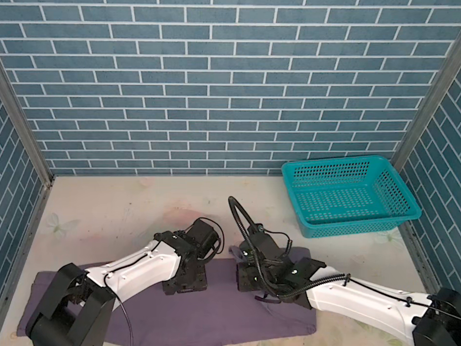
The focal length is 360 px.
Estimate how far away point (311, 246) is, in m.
1.039
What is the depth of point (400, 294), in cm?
51.6
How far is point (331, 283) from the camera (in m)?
0.573
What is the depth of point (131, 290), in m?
0.557
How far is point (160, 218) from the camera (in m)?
1.124
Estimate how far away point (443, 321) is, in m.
0.498
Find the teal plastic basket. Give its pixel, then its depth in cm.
(332, 206), 115.9 cm
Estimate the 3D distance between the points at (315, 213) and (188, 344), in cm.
57.1
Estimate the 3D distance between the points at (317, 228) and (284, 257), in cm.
36.3
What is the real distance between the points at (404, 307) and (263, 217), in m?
0.664
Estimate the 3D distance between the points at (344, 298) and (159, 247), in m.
0.315
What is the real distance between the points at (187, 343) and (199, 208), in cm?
43.5
